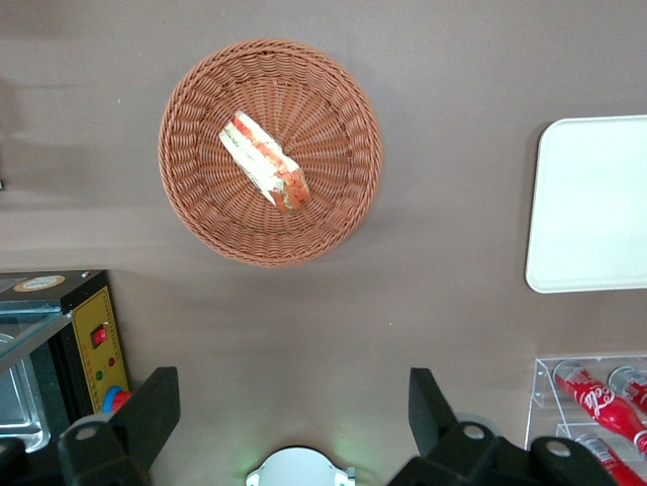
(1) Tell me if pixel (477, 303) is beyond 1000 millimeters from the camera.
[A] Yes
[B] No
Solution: B
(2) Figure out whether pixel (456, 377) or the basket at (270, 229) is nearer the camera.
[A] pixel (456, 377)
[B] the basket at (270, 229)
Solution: B
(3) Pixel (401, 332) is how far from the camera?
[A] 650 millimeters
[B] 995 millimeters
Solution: A
